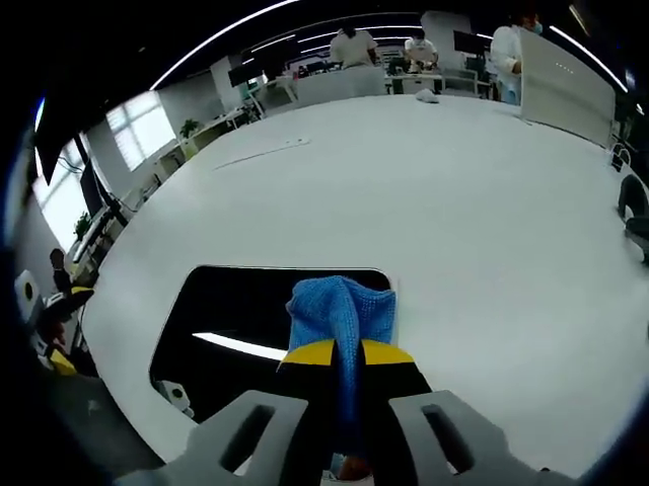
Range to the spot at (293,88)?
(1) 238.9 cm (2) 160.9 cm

2

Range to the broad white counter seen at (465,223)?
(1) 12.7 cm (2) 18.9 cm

2

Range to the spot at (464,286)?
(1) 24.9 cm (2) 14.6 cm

2

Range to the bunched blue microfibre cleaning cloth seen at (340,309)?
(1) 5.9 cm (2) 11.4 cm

2

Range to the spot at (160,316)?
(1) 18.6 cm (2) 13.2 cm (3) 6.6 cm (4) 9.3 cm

1

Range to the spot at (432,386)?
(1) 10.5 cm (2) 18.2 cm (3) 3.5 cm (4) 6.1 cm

1

